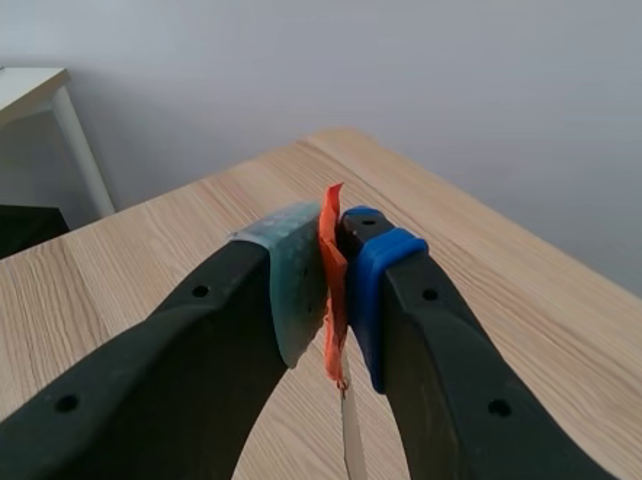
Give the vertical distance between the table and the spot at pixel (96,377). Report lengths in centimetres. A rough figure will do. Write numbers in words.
Thirty-four centimetres.
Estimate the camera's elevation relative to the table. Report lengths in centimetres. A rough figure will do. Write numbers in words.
Thirty-nine centimetres.
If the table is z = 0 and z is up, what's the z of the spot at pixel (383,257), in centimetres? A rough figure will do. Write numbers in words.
Thirty-two centimetres.
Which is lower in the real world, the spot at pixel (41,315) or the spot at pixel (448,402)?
The spot at pixel (41,315).
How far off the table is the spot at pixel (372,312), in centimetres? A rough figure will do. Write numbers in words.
Thirty-one centimetres.
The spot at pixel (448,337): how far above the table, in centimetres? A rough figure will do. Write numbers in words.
Thirty-three centimetres.
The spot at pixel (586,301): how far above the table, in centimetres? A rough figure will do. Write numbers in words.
Zero centimetres.
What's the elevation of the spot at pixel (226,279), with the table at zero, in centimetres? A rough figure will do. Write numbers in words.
Thirty-three centimetres.
